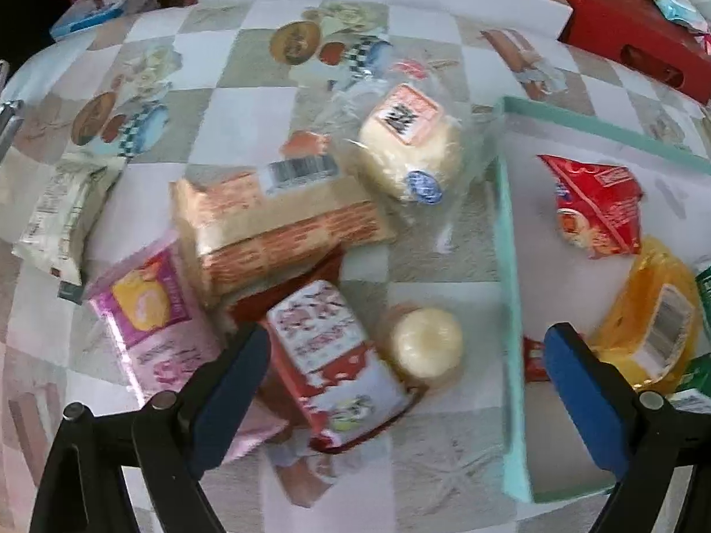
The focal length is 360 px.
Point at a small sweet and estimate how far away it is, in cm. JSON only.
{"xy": [427, 341], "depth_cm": 13.3}
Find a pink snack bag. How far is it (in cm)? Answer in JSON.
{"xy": [159, 327], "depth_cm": 11.4}
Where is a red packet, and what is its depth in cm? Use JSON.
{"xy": [597, 197], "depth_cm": 16.3}
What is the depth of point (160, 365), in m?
0.107
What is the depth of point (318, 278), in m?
0.148
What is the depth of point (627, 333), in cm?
14.1
